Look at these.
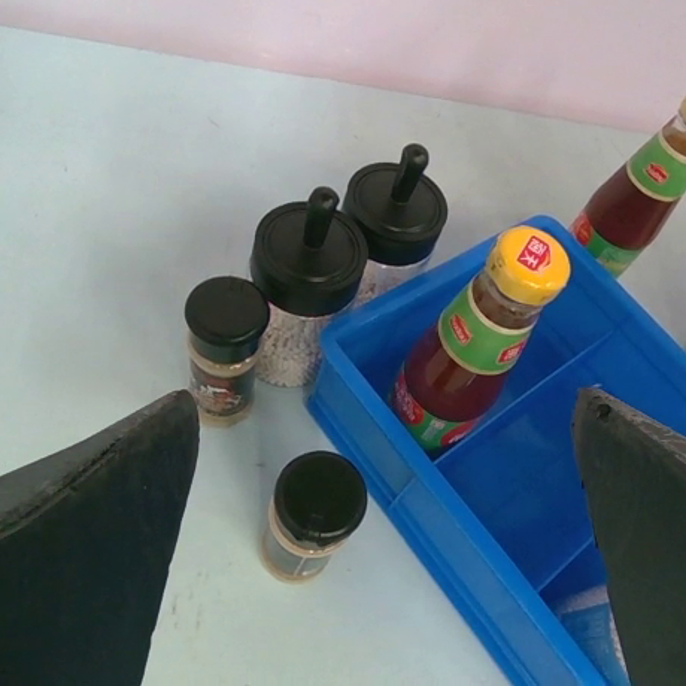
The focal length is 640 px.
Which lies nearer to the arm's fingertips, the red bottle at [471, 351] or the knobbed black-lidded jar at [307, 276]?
The red bottle.
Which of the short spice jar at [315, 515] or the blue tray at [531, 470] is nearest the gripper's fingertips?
The short spice jar.
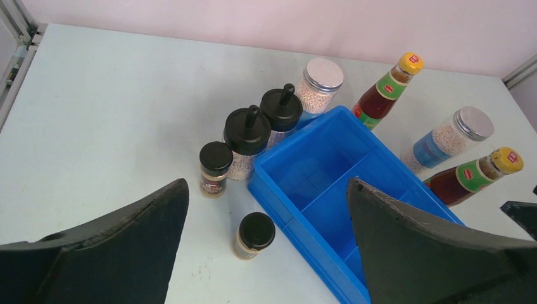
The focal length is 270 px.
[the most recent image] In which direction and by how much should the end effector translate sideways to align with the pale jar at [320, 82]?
73 millimetres right.
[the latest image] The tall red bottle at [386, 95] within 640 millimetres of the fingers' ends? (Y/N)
Y.
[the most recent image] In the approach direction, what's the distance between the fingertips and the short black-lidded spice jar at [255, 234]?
39 millimetres.
